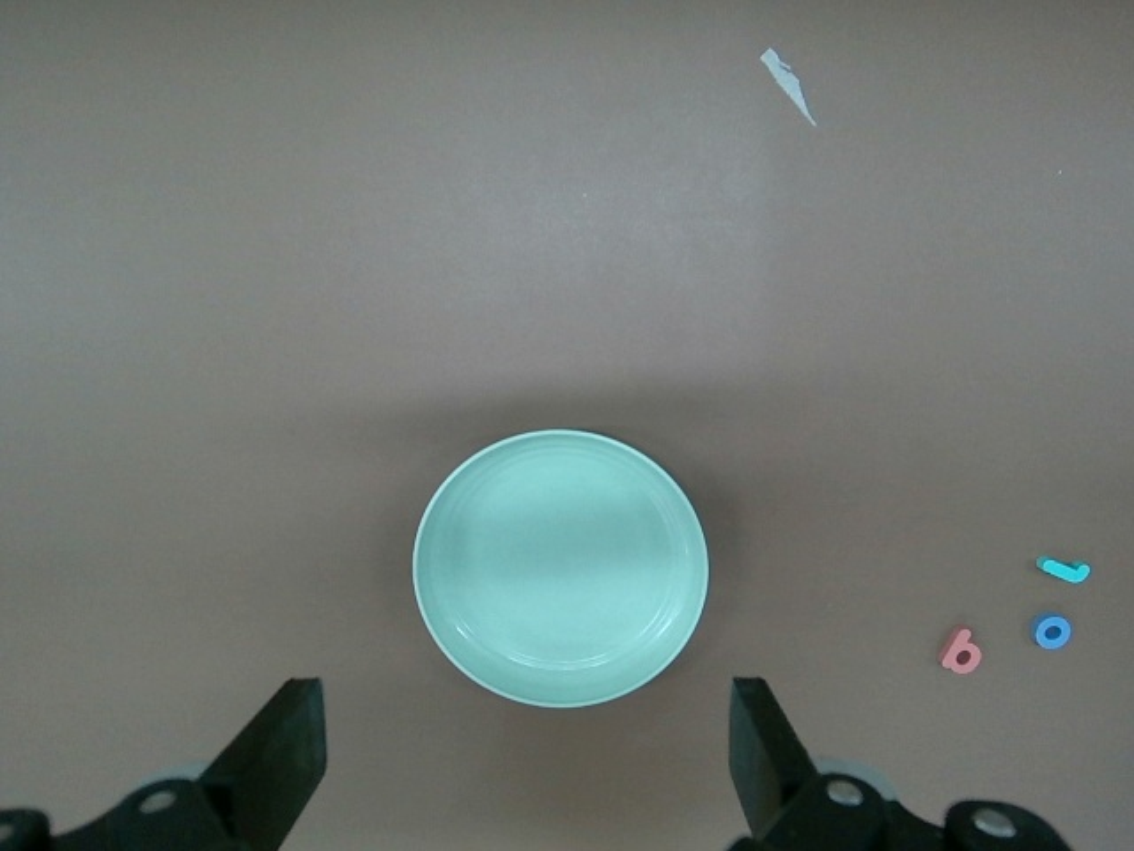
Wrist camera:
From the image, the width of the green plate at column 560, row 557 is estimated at 19.8 cm.
